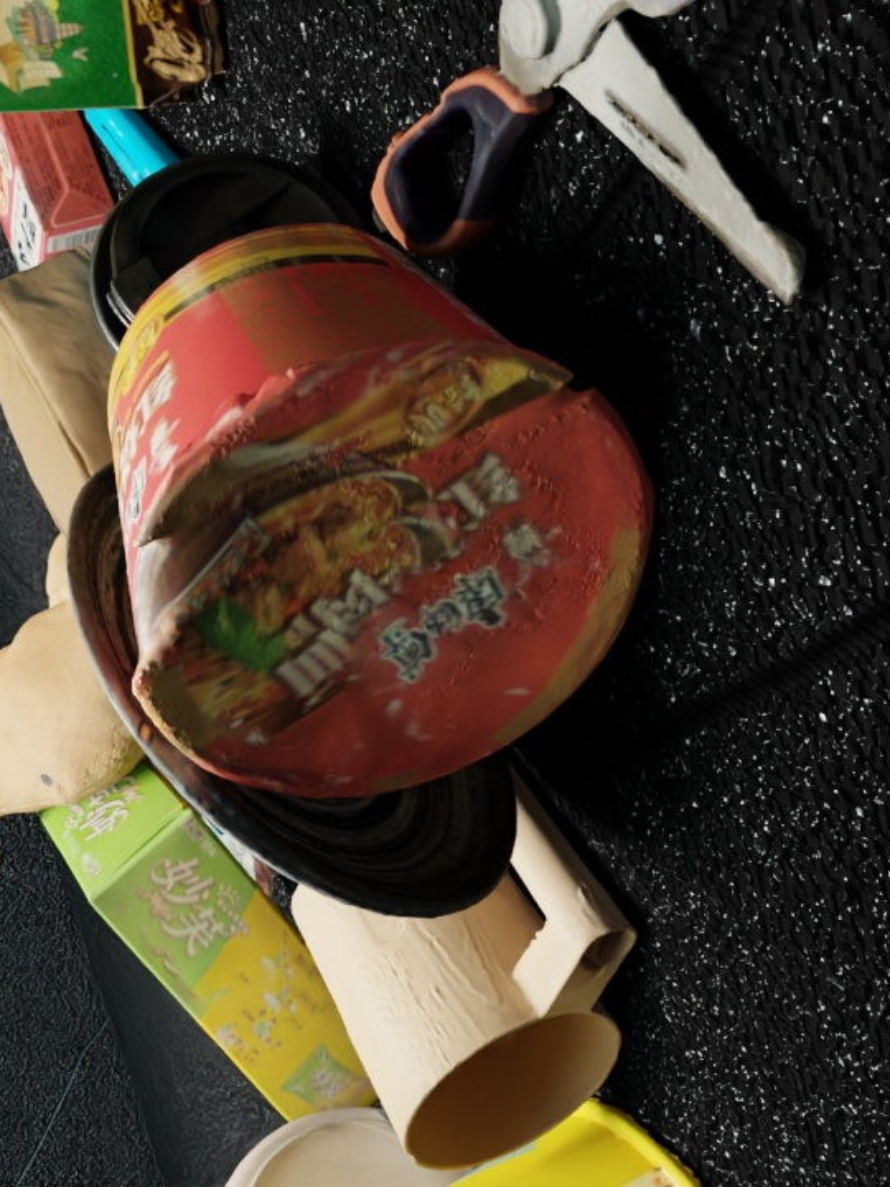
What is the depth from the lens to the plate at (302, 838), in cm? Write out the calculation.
Edge pixels: (66, 543), (510, 871)
True size parallel to the image plane ≈ 17.3 cm
Apparent size = √((510 - 66)² + (871 - 543)²) = 552 px
Focal length ≈ 1510 px
Depth = focal length · true size / apparent size = 1510 · 17.3 / 552 = 47.3 cm
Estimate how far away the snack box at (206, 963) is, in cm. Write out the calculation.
Edge pixels: (88, 798), (360, 1106)
True size parallel to the image plane ≈ 22.7 cm
Apparent size = √((360 - 88)² + (1106 - 798)²) = 411 px
Depth = focal length · true size / apparent size = 1510 · 22.7 / 411 = 83.4 cm
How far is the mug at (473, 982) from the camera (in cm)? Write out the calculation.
Edge pixels: (304, 886), (454, 1169)
True size parallel to the image plane ≈ 11.3 cm
Apparent size = √((454 - 304)² + (1169 - 886)²) = 320 px
Depth = focal length · true size / apparent size = 1510 · 11.3 / 320 = 53.3 cm
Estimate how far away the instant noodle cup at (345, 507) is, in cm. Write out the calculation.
Edge pixels: (349, 225), (349, 797)
True size parallel to the image plane ≈ 15.6 cm
Apparent size = 797 - 225 = 572 px
Depth = focal length · true size / apparent size = 1510 · 15.6 / 572 = 41.2 cm
